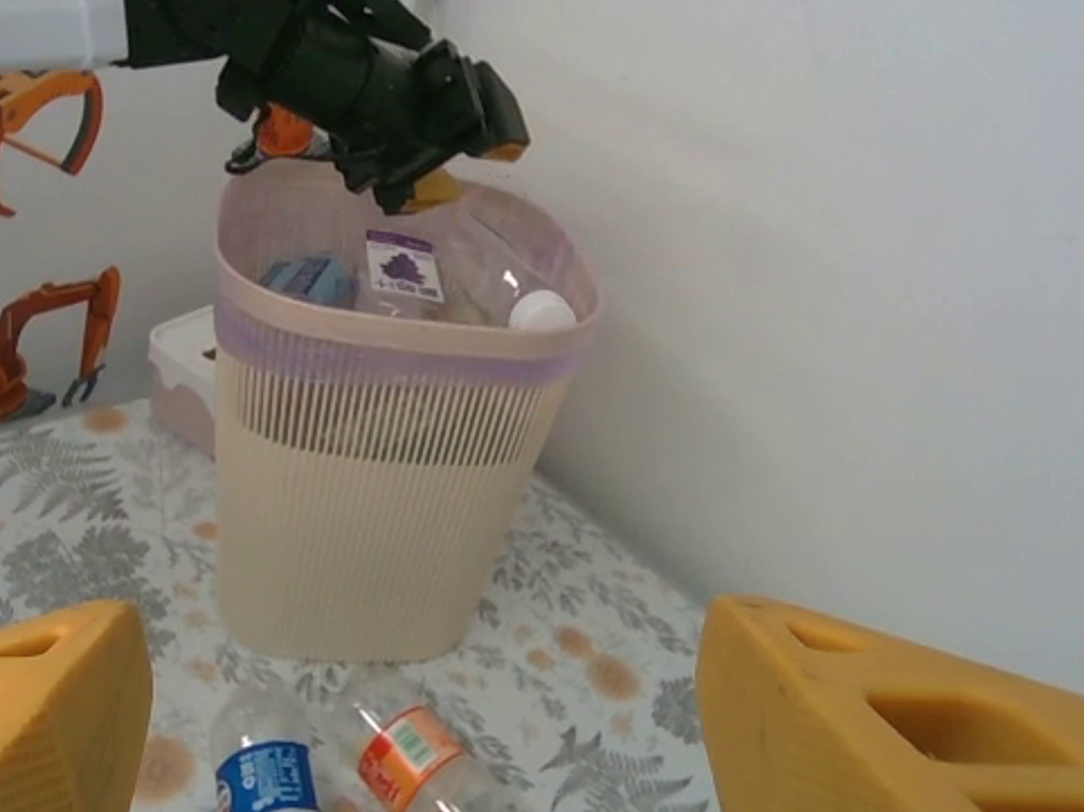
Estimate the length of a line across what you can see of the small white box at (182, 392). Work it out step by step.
Actual size ~ 11.5 cm
Edge pixels: (182, 316), (182, 437)
Size in pixels = 437 - 316 = 121 px
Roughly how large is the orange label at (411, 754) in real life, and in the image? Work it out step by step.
Actual size ~ 5.6 cm
Edge pixels: (374, 793), (442, 724)
Size in pixels = sqrt((442 - 374)**2 + (793 - 724)**2) = 97 px
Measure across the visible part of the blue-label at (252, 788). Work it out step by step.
Actual size ~ 5.3 cm
Edge pixels: (218, 799), (311, 770)
Size in pixels = sqrt((311 - 218)**2 + (799 - 770)**2) = 97 px
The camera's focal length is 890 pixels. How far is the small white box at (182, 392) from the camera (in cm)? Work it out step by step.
Distance from the camera = focal length * actual size / size in pixels = 890 * 11.5 / 121 = 84.6 cm
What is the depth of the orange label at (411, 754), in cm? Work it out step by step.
Distance from the camera = focal length * actual size / size in pixels = 890 * 5.6 / 97 = 51.4 cm
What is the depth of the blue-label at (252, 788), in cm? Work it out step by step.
Distance from the camera = focal length * actual size / size in pixels = 890 * 5.3 / 97 = 48.6 cm
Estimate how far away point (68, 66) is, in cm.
37.3
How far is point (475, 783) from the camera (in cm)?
57.6
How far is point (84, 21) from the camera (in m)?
0.364
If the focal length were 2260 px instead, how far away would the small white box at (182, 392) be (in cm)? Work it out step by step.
Distance from the camera = focal length * actual size / size in pixels = 2260 * 11.5 / 121 = 214.8 cm
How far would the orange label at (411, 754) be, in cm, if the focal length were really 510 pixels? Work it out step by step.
Distance from the camera = focal length * actual size / size in pixels = 510 * 5.6 / 97 = 29.4 cm
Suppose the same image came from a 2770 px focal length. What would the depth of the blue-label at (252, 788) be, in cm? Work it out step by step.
Distance from the camera = focal length * actual size / size in pixels = 2770 * 5.3 / 97 = 151.4 cm
